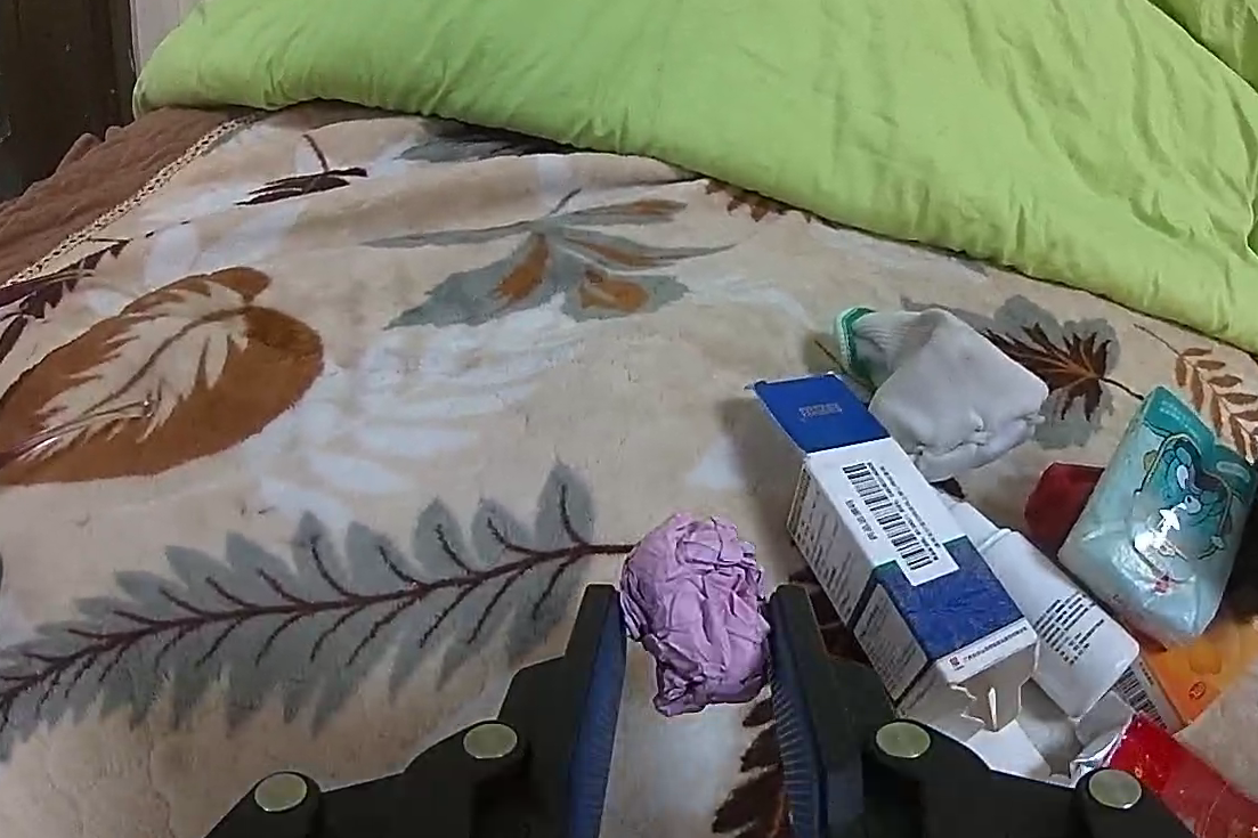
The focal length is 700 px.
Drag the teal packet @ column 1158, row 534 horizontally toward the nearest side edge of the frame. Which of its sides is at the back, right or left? left
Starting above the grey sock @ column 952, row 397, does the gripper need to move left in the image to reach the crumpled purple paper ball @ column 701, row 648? yes
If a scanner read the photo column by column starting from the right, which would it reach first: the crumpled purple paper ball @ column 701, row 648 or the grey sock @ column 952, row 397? the grey sock
